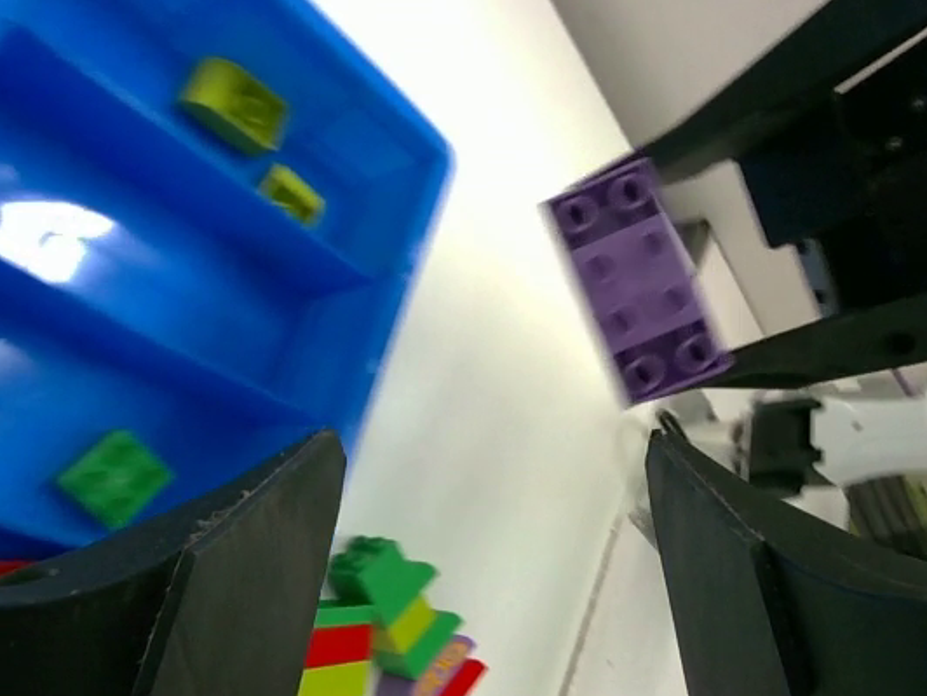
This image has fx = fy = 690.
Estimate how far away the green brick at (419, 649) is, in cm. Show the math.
True span ≈ 5.1 cm
Edges: (386, 672), (461, 623)
Span in the image = √((461 − 386)² + (672 − 623)²) = 90 px
Distance = focal length × true span / span in the image = 690 × 5.1 / 90 = 39.1 cm
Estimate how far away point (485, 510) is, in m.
0.496
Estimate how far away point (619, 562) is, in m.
0.615
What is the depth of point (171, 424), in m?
0.328
